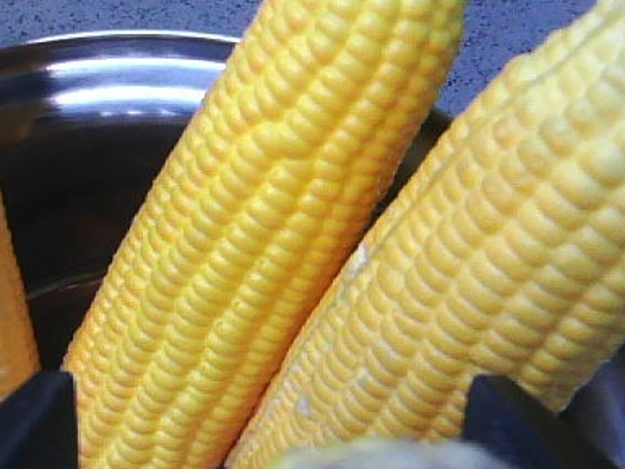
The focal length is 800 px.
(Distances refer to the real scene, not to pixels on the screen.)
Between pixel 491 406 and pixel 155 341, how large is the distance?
0.091 meters

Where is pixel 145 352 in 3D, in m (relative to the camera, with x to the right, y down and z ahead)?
(-0.037, 0.027, 0.180)

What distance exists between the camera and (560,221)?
0.384ft

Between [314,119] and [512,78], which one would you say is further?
[314,119]

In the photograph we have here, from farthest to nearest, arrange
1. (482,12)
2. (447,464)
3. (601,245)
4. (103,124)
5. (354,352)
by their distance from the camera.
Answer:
(482,12) > (103,124) > (354,352) > (601,245) > (447,464)

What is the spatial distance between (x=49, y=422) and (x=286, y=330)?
0.081 meters

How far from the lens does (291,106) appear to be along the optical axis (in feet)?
0.513

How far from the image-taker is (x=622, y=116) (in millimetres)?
110

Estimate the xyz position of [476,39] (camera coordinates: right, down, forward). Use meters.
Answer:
(0.079, -0.094, 0.391)

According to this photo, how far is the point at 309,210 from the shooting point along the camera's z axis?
6.42 inches

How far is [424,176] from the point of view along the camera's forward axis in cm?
14.1

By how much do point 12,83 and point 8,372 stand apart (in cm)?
7.4

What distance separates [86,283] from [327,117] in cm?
12.3

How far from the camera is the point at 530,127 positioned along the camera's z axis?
121mm

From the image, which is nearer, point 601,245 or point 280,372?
point 601,245

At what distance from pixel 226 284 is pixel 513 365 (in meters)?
0.064

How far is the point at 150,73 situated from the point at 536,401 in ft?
0.456

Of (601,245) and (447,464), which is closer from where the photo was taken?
(447,464)

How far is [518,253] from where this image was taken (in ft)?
0.400

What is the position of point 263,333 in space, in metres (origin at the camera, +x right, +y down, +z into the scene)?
(-0.010, 0.022, 0.177)

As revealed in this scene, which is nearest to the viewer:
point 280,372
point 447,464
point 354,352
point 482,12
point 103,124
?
point 447,464

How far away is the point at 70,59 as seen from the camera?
20.8 centimetres

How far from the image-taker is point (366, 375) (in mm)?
150
